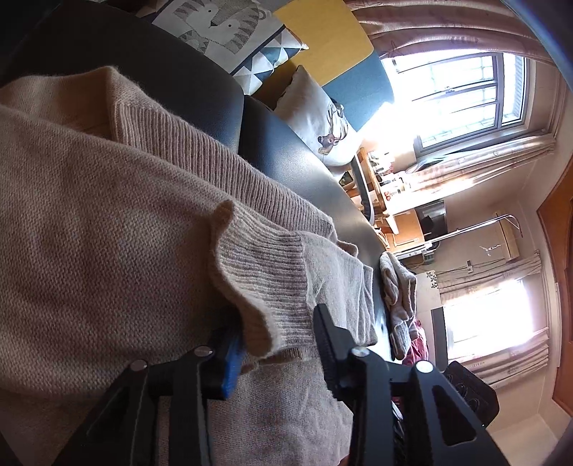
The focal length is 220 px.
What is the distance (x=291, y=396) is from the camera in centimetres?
14.8

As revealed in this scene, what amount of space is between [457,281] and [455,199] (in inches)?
45.31

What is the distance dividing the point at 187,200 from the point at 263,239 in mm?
54

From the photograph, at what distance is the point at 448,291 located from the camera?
2.394 meters

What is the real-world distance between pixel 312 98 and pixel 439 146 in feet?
5.021

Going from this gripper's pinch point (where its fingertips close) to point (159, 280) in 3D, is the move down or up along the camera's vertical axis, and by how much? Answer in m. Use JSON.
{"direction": "up", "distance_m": 0.021}

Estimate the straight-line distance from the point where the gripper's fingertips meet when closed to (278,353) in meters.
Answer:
0.046

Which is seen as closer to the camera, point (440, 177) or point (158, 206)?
point (158, 206)

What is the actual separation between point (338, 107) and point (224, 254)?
922 millimetres

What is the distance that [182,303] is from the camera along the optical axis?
99mm

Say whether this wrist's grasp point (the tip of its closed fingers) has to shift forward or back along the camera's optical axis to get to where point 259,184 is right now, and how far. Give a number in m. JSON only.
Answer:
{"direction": "forward", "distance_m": 0.045}

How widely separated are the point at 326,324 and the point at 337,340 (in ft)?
0.043

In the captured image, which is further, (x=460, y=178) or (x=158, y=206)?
(x=460, y=178)

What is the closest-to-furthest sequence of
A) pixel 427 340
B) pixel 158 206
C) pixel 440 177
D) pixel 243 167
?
pixel 158 206 < pixel 243 167 < pixel 440 177 < pixel 427 340

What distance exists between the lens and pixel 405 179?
1452 millimetres

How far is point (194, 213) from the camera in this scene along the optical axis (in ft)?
0.369

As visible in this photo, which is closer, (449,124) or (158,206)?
(158,206)

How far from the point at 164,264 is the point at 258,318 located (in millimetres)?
52

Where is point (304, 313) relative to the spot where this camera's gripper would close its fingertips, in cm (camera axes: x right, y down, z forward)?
(1.7, 1.0, 2.5)

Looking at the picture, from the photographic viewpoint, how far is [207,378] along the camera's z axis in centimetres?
6.8

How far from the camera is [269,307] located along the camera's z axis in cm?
12.8

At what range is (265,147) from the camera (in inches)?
10.14

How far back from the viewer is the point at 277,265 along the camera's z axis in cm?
14.6

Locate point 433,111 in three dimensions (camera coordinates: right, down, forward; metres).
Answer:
(1.134, -1.043, 1.107)

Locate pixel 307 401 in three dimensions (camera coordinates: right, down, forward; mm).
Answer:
(23, 133, 161)

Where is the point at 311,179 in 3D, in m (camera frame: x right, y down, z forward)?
(0.049, -0.118, 0.350)

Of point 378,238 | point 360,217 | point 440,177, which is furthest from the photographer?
point 440,177
